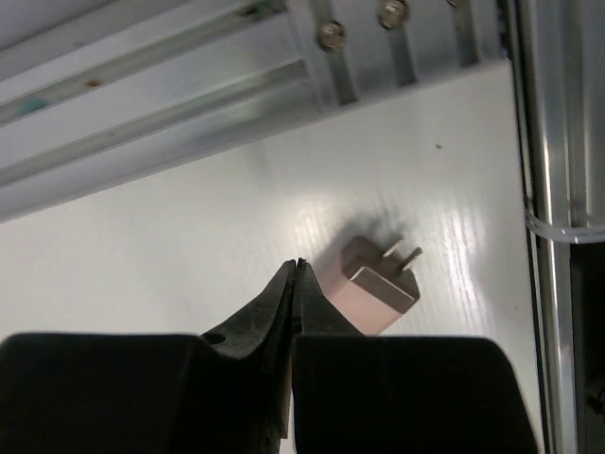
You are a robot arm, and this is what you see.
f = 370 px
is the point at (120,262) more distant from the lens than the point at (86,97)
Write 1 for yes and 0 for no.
1
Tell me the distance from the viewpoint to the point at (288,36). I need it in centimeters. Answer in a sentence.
Relative to the camera, the point at (288,36) sits at a depth of 17.2 cm.
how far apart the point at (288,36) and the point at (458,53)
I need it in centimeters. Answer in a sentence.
The distance separating the point at (288,36) and the point at (458,53) is roughly 8.0 cm.
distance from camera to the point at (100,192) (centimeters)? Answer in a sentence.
The point at (100,192) is at a depth of 19.5 cm.
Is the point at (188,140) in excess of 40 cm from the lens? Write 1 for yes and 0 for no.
0
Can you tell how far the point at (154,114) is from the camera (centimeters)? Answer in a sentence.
Along the camera's viewing axis, the point at (154,114) is 18.6 cm out.
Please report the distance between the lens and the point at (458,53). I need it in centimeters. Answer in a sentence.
In camera coordinates, the point at (458,53) has a depth of 17.2 cm.
